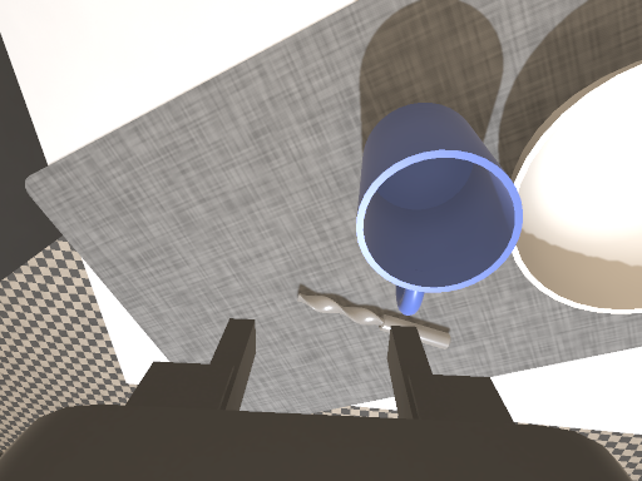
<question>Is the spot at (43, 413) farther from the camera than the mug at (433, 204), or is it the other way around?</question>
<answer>spot at (43, 413)</answer>
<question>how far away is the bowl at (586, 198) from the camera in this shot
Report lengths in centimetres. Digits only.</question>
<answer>23.7</answer>
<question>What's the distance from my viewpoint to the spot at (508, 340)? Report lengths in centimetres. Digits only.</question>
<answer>30.1</answer>
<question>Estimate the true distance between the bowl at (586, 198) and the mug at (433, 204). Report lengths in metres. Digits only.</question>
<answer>0.086</answer>
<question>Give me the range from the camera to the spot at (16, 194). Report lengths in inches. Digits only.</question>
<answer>22.2</answer>
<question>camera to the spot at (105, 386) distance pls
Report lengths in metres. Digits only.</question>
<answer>1.409</answer>
